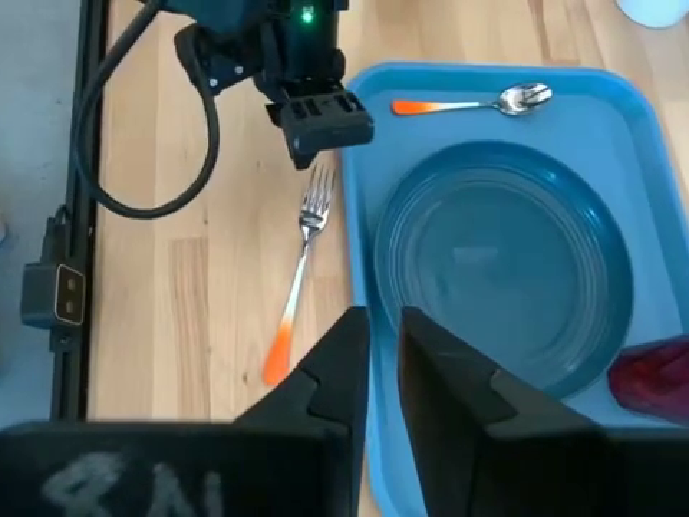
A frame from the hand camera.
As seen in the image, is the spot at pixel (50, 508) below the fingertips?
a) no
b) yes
b
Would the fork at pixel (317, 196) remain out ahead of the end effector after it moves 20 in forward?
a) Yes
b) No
b
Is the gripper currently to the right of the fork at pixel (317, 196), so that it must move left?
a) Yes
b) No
a
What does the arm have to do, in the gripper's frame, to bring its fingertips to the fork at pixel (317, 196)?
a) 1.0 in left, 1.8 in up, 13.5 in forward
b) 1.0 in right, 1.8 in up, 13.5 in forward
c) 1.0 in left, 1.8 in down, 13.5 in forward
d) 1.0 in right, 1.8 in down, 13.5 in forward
c
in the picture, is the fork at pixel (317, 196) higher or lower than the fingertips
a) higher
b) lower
a
